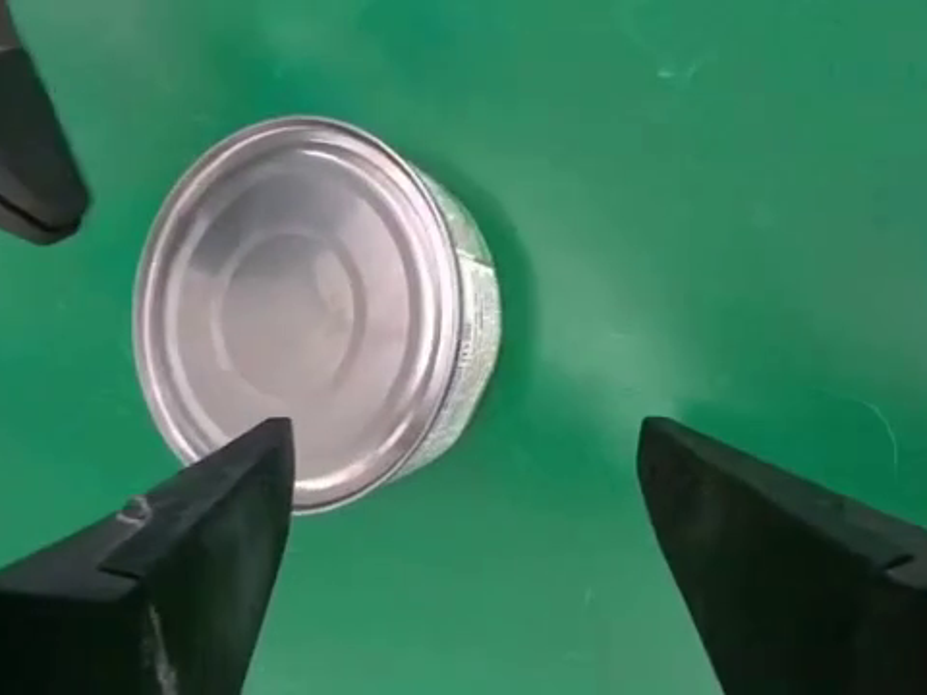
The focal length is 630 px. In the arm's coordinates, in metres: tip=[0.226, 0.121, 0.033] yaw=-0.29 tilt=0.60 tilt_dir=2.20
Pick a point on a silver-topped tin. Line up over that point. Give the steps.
Silver-topped tin: pixel (319, 315)
Spot straight below the gripper: (550, 423)
Gap right in the picture ≈ -0.038 m
Gap up in the picture ≈ 0.024 m
Picture right, in the arm's axes = (cos(yaw), sin(yaw)) = (cos(-0.29), sin(-0.29)) = (0.958, -0.286)
Picture up, in the arm's axes = (-sin(yaw), cos(yaw)) = (0.286, 0.958)
Move = gap right × picture right + gap up × picture up = -0.038 × (0.958, -0.286) + 0.024 × (0.286, 0.958) = (-0.030, 0.034) m
Goal = tip + move = (0.226, 0.121) + (-0.030, 0.034) = (0.196, 0.155) m
Distance to move = √((-0.030)² + 0.034²) = 0.045 m
Lined up already (within 0.02 m)? 0.045 ≥ 0.02, so no
